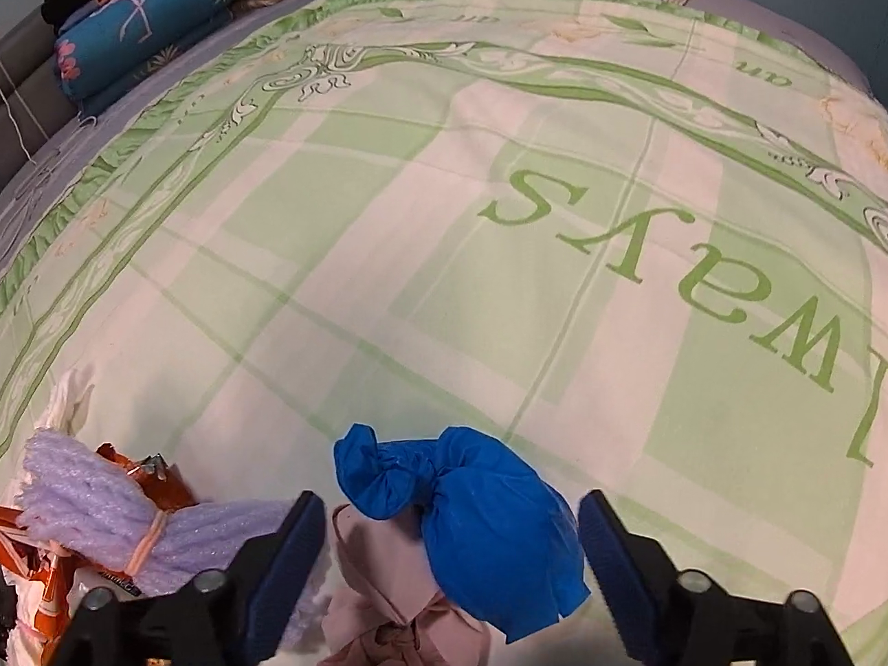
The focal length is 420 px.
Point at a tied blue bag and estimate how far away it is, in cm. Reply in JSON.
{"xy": [485, 524], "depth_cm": 11.0}
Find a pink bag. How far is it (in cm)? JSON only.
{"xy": [403, 640], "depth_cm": 12.7}
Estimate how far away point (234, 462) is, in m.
0.188
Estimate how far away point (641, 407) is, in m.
0.167
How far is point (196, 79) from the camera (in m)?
0.524
